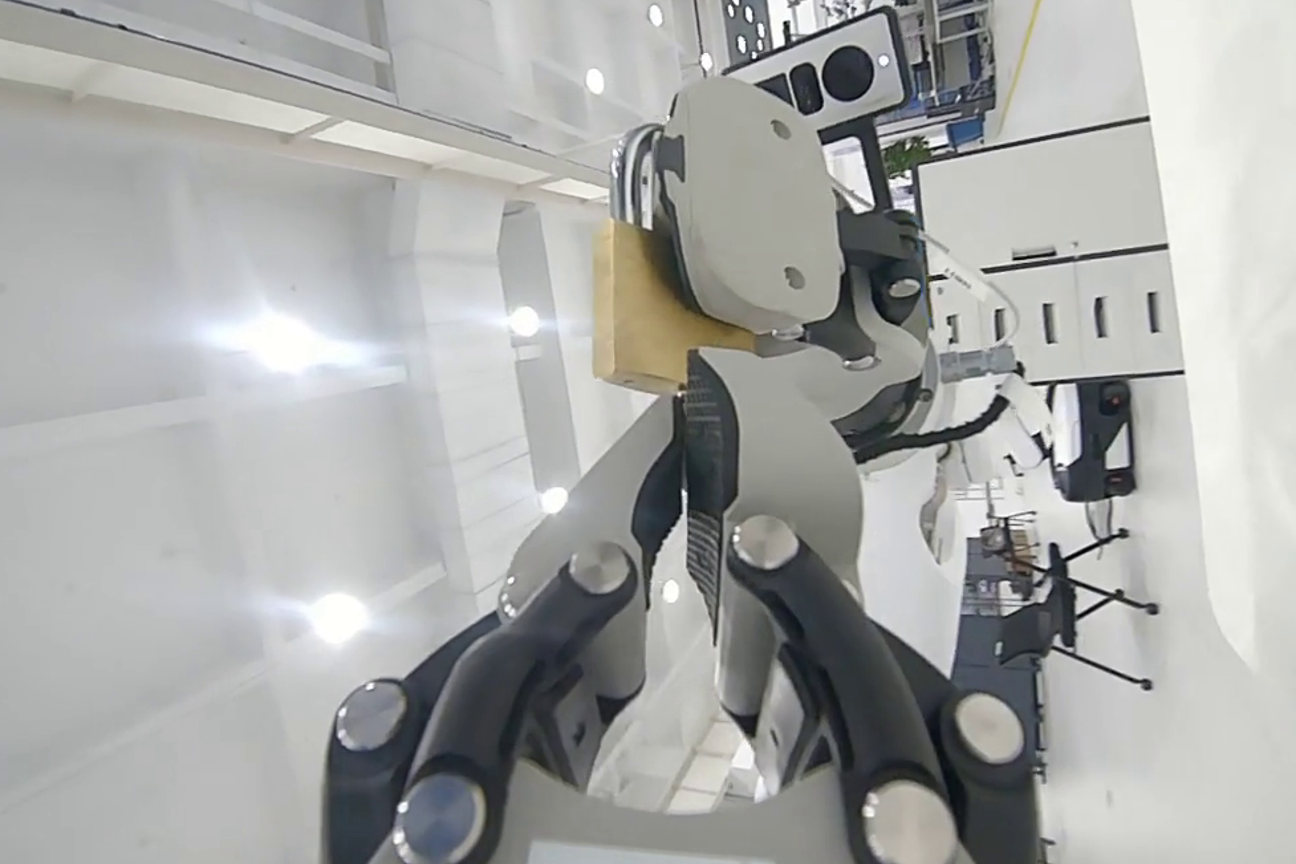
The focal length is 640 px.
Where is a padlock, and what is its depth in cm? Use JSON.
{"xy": [634, 307], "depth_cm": 15.5}
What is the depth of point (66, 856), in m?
2.177
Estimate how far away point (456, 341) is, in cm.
406.2
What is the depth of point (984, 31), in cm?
560.9
